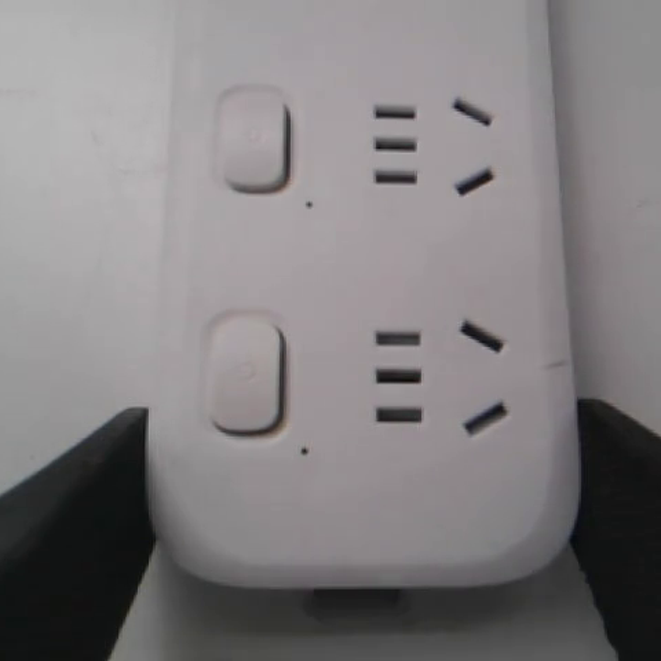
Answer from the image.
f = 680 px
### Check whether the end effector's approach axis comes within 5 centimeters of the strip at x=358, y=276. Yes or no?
Yes.

